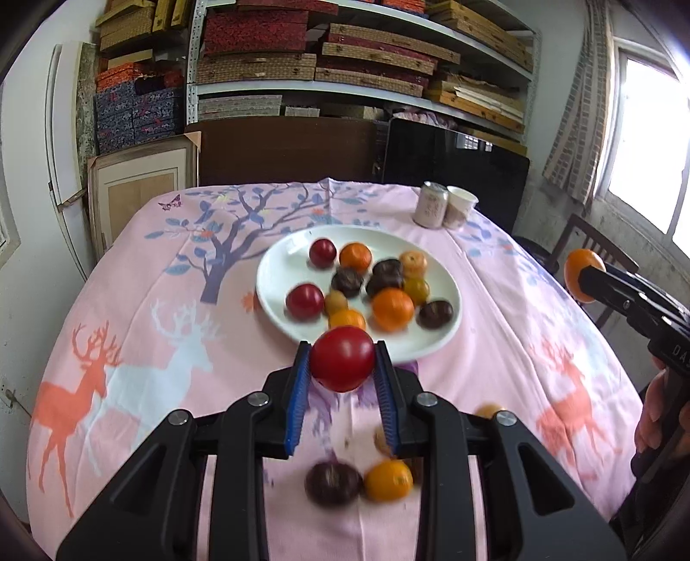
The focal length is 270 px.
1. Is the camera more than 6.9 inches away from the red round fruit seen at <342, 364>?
No
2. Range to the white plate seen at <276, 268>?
About 33.0 centimeters
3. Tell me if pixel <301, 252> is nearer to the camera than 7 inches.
No
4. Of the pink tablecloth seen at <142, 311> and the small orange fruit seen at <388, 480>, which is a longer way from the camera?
The pink tablecloth
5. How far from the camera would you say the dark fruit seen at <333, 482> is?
About 15.3 centimeters
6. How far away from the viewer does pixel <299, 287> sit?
About 27.7 centimeters
